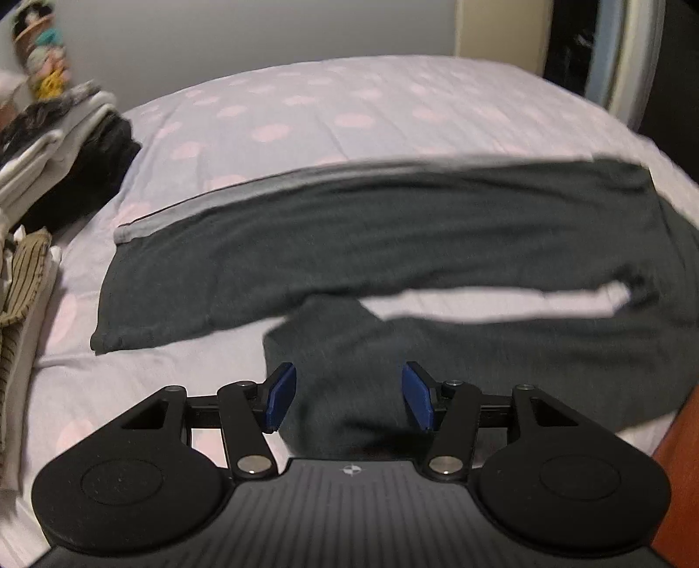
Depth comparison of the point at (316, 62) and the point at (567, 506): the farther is the point at (316, 62).
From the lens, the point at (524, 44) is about 152 cm away.
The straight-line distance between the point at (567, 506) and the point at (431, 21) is 220 cm.
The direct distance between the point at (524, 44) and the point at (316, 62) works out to 172 cm.
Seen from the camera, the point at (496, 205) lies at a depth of 35 cm.
